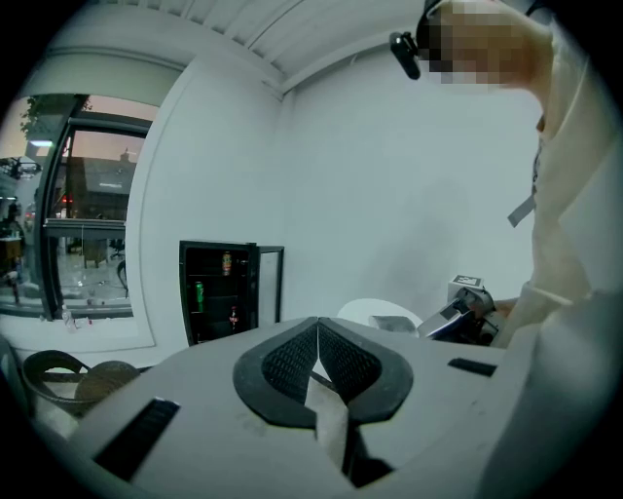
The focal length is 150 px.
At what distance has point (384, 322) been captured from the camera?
186 millimetres

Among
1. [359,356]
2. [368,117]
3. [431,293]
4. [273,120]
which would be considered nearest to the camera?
[359,356]

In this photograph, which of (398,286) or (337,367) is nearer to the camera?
(337,367)

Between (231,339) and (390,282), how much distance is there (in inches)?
29.56

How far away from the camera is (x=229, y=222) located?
0.989m

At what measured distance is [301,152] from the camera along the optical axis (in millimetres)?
1045

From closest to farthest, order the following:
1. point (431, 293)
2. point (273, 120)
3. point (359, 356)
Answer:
1. point (359, 356)
2. point (431, 293)
3. point (273, 120)

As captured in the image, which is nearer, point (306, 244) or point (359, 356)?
point (359, 356)

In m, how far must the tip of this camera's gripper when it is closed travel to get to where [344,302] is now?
0.770

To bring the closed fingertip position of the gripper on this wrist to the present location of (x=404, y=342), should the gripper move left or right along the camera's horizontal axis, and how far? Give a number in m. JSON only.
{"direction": "right", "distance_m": 0.041}

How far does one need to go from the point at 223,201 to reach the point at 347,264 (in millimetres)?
956

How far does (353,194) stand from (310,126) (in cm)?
77.8

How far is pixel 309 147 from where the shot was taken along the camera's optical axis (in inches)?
39.49

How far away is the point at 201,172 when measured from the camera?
796mm

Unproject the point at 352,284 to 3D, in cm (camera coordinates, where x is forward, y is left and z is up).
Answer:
(79.2, -21.9, -19.5)

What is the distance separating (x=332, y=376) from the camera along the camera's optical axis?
84mm

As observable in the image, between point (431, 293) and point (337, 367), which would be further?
point (431, 293)

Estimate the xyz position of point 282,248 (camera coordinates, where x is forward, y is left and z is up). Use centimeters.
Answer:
(107.4, 22.7, 0.7)

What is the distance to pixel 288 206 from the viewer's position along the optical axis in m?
1.091

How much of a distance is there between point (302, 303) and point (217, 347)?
991mm

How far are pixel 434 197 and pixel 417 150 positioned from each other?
0.275 metres

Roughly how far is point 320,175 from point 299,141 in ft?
1.486

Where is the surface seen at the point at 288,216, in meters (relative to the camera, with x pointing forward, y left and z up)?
(1.088, 0.188, 0.244)

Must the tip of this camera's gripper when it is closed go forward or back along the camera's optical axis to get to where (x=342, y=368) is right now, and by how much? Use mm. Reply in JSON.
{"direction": "back", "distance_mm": 34}

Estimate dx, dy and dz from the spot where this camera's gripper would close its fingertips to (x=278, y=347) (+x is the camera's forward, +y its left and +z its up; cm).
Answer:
(-4.2, 2.6, 0.2)

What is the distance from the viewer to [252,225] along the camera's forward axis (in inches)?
44.43

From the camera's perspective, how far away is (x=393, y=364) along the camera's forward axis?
0.163 ft
